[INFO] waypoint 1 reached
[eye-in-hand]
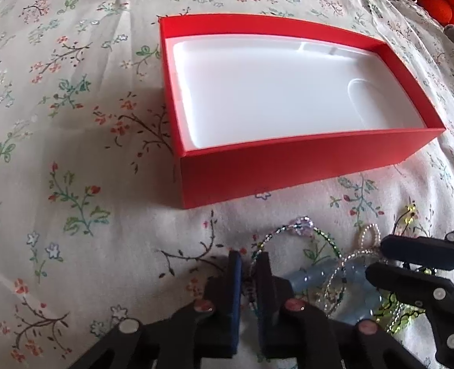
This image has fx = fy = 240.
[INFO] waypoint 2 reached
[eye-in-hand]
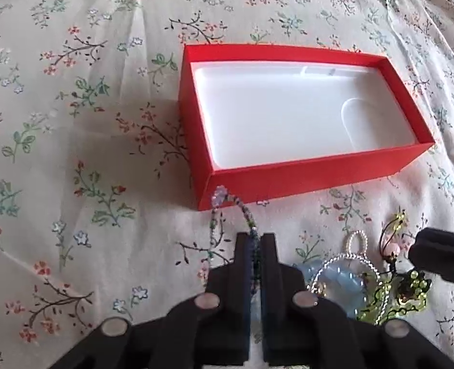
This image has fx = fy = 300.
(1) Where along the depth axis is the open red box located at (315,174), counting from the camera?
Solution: 0.177 meters
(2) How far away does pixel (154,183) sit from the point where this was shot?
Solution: 0.191 meters
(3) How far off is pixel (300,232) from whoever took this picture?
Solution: 0.198 meters
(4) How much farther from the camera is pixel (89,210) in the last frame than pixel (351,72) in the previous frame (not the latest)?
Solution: 0.029 meters
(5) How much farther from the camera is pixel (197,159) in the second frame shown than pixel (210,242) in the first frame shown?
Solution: 0.056 meters
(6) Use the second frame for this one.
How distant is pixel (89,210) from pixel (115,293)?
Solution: 0.053 meters
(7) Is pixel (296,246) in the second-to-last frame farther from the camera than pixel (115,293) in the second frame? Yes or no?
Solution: no
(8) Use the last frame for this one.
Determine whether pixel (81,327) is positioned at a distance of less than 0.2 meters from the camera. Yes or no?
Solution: yes
